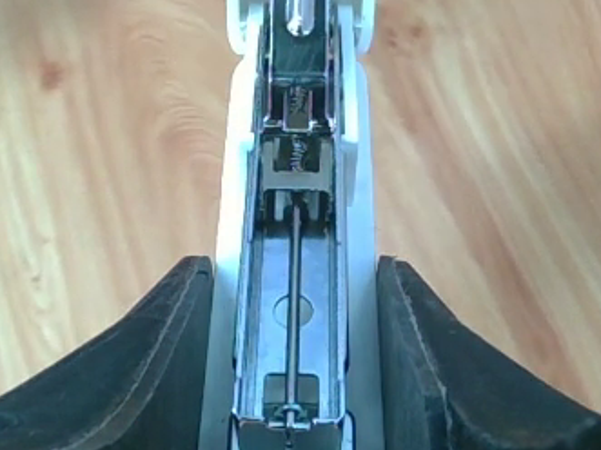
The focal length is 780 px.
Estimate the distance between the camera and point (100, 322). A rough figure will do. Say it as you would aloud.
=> Three hundred thirty-seven millimetres.
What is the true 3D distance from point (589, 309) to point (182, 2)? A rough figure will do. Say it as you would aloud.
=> Two hundred twenty-six millimetres.
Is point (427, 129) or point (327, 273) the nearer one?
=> Point (327, 273).
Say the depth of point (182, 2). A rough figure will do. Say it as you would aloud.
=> Three hundred sixty-seven millimetres.
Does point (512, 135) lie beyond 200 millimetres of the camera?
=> Yes.
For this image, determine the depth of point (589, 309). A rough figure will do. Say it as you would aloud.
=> Two hundred eighty-seven millimetres.
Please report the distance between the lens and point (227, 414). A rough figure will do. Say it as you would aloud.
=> One hundred twenty-one millimetres.
